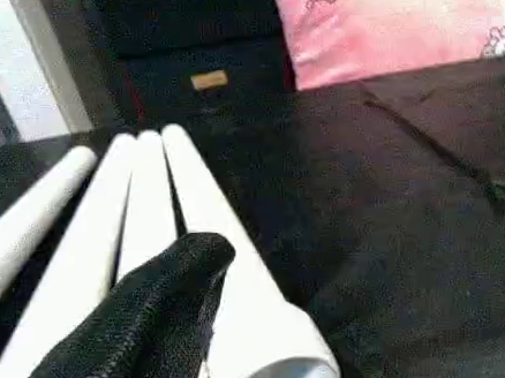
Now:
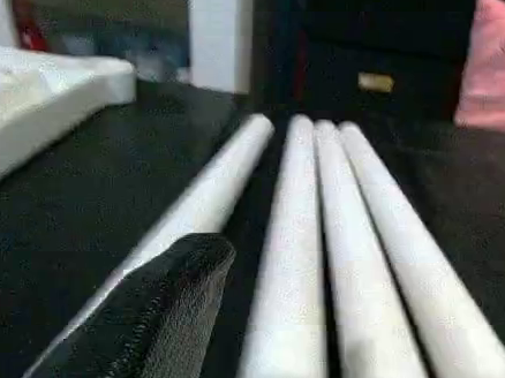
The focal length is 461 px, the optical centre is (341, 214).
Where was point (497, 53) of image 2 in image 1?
[305, 14]
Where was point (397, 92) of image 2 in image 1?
[232, 82]
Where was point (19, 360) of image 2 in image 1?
out of view
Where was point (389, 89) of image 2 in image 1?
[225, 82]
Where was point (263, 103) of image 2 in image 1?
[95, 134]
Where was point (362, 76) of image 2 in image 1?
[194, 79]
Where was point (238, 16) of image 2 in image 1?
[39, 59]
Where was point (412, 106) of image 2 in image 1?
[253, 89]
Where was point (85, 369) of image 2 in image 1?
on the gripper
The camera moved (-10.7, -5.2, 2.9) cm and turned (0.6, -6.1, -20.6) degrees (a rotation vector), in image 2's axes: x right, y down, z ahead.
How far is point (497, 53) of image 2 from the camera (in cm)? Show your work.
In image 1: (305, 14)
Lens distortion: small
With the camera's turn undone = (305, 14) rotated by (-0.6, 6.1, 20.6) degrees = (425, 27)
Parallax in x = 425 - 497 = -72 px
Pixels from centre = 425 - 341 = 84 px
Depth = (focal length * move right - pixels from centre * move ahead) / parallax = (461 * (-10.7) - 84 * 2.9) / (-72) = (-4932.7 - 243.6) / (-72) = -5176.3 / (-72) = 71.9 cm
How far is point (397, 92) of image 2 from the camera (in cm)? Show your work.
In image 1: (232, 82)
Lens distortion: small
With the camera's turn undone = (232, 82) rotated by (-0.6, 6.1, 20.6) degrees = (333, 68)
Parallax in x = 333 - 397 = -64 px
Pixels from centre = 333 - 341 = -8 px
Depth = (focal length * move right - pixels from centre * move ahead) / parallax = (461 * (-10.7) - (-8) * 2.9) / (-64) = (-4932.7 - (-23.2)) / (-64) = -4909.5 / (-64) = 76.7 cm
